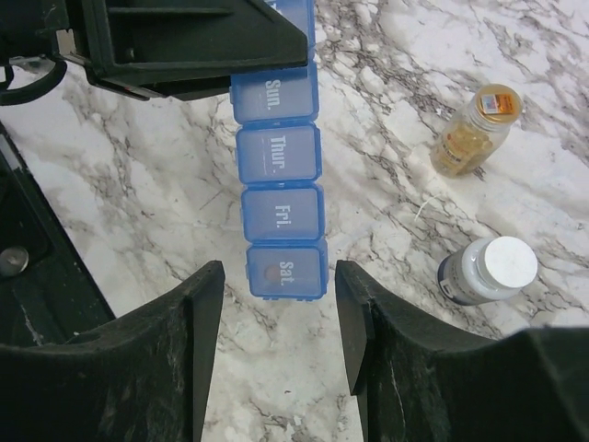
- what is distance between the spot at pixel x=144, y=309 and the spot at pixel x=305, y=404
[centimetres]
= 26
- What distance separates the spot at pixel x=196, y=186 from the spot at pixel x=504, y=378, in centimetres?
= 37
- Tell me how far it is between the spot at pixel x=432, y=110 and the spot at pixel x=244, y=154. [centimetres]
= 31
- The spot at pixel x=144, y=309 is how far from the camera, in centimetres?
= 9
- Distance of the spot at pixel x=244, y=154 from the lens, in centimetres?
= 17
- how far away is the spot at pixel x=504, y=378 from the camera in this shot
[centimetres]
= 4
